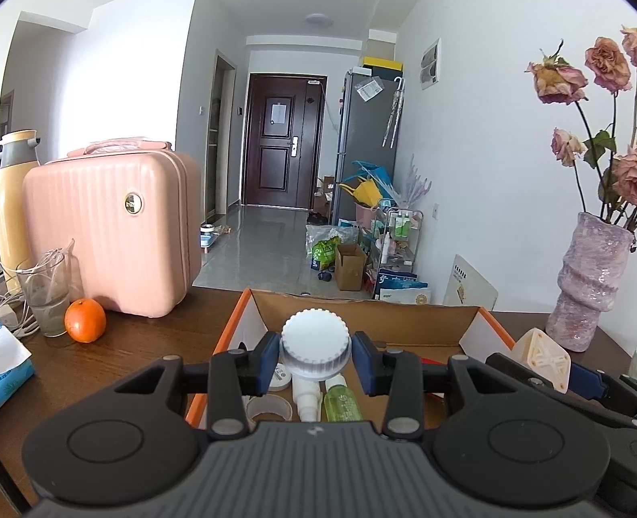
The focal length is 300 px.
- What is the direct line distance between the white spray bottle seen at (307, 397) and the white ribbed round cap seen at (316, 344)?
[a] 7 centimetres
[b] 11 centimetres
[c] 4 centimetres
[d] 16 centimetres
- d
- Camera-to-green bottle seen at (342, 405) range?
[a] 18 centimetres
[b] 26 centimetres
[c] 37 centimetres
[d] 54 centimetres
- b
- If I'm looking through this camera, how far away is the pink suitcase seen at (112, 230)?
[a] 33 centimetres
[b] 17 centimetres
- a
- The brown table seen at (137, 343) or the surface at (377, 11): which one is farther away from the camera?
[a] the surface at (377, 11)
[b] the brown table seen at (137, 343)
- a
- Can you measure the green bottle seen at (342, 405) to the open orange-and-white cardboard box seen at (253, 319)?
[a] 28 centimetres
[b] 51 centimetres
[c] 16 centimetres
[d] 94 centimetres
- c
- Need depth of the white spray bottle seen at (307, 397) from the camera.
[a] 8 centimetres
[b] 27 centimetres
[c] 14 centimetres
- b
